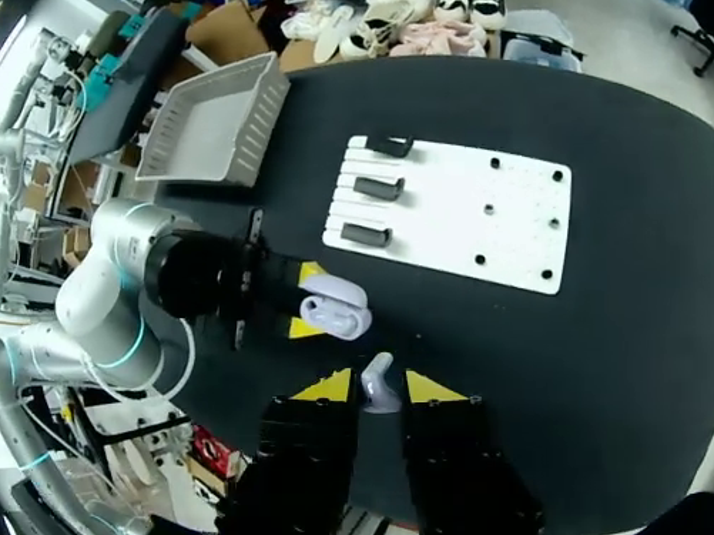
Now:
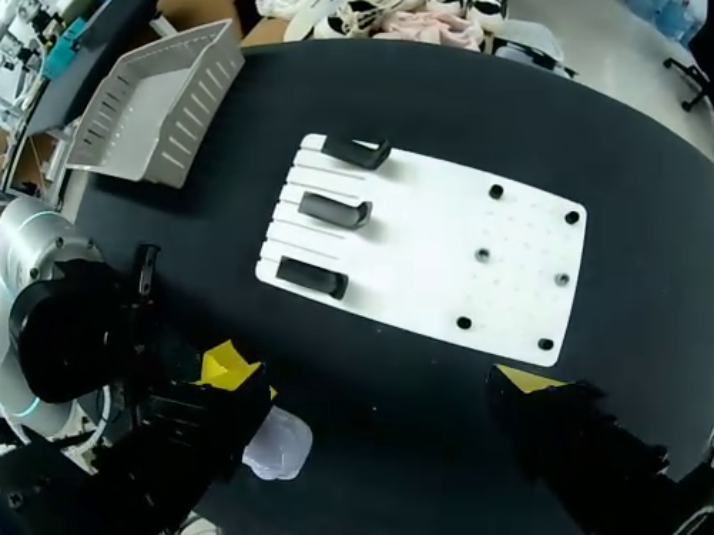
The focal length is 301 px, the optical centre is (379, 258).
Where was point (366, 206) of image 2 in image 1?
[401, 181]
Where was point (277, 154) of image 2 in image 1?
[330, 153]
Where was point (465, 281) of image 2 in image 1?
[477, 230]
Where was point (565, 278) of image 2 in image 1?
[555, 222]
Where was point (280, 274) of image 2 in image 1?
[343, 235]
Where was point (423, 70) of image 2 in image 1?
[434, 78]
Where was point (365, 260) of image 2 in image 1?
[404, 221]
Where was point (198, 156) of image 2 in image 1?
[264, 160]
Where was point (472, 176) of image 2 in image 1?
[476, 153]
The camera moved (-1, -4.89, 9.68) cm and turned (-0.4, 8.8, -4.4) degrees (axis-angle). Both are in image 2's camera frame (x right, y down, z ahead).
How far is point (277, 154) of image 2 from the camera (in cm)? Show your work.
In image 1: (330, 153)
Lens distortion: too large to triangulate
Estimated depth ≈ 30.5 cm
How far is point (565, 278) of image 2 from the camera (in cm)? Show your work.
In image 1: (555, 222)
Lens distortion: too large to triangulate
Estimated depth ≈ 23.4 cm
